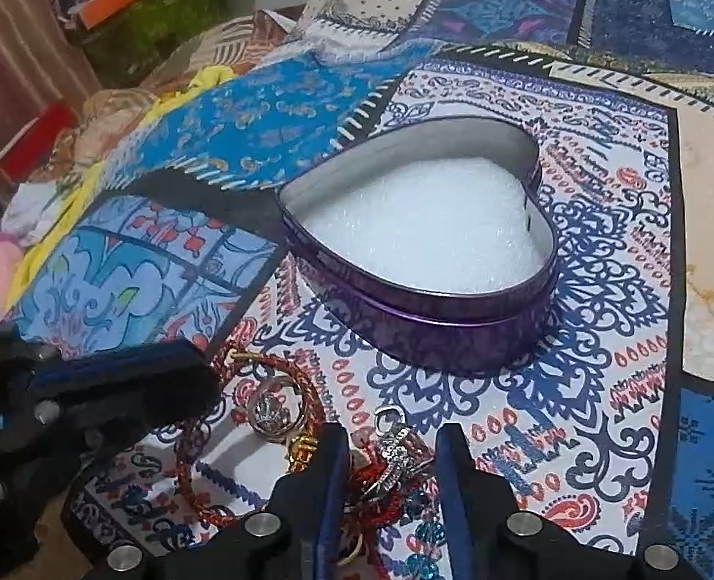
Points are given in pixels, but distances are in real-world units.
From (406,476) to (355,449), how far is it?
19 mm

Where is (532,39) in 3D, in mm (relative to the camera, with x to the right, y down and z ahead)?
(181, -272, 407)

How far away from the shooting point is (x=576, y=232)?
0.555ft

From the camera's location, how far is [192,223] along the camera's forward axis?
21.9 centimetres

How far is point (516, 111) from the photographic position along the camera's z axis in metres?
0.23

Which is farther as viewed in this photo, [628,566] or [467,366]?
[467,366]

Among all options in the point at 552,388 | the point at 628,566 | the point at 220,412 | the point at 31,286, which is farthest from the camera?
the point at 31,286

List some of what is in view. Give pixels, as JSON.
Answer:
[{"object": "red braided cord", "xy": [194, 465]}, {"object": "silver ring", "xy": [271, 410]}]

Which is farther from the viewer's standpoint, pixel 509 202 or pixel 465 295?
pixel 509 202

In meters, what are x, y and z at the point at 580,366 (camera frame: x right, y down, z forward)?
(0.069, 0.023, 0.126)

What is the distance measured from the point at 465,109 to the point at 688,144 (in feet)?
0.43

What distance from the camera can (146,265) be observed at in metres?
0.21

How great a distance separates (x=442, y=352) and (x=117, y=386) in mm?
92

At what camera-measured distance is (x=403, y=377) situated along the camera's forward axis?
0.14 m

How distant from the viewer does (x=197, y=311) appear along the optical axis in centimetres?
19.3

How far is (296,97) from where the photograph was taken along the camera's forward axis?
0.31 m

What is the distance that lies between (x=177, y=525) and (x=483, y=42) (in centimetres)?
49.4

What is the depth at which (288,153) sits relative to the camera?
25.9 cm
